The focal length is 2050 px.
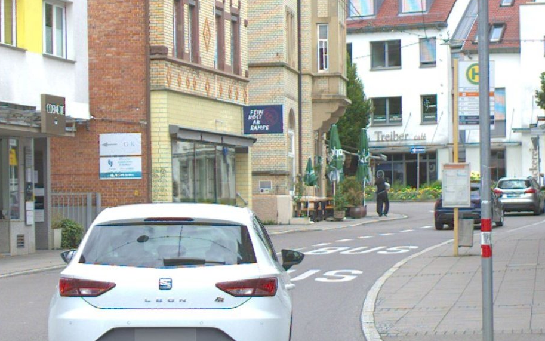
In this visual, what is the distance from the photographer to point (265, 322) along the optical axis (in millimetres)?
13725

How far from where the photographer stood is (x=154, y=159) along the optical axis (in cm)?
5646

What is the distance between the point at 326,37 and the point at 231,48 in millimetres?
15065

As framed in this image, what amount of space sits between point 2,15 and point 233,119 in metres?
19.8

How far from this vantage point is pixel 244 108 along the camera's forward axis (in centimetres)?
6281

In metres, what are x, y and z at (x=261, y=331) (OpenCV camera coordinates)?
(-0.08, 1.07, 13.65)

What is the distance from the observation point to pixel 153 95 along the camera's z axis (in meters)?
56.5

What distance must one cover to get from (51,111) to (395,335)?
22.0 meters

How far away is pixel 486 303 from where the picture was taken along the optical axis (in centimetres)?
2649

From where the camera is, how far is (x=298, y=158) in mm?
71956

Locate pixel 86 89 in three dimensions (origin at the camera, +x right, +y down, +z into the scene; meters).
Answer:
(-4.36, -1.87, 47.89)

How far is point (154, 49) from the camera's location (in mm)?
56499

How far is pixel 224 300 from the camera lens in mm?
13652

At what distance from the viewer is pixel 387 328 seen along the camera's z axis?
74.8 ft

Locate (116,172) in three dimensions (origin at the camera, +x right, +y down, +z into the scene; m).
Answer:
(-4.33, 0.06, 56.73)
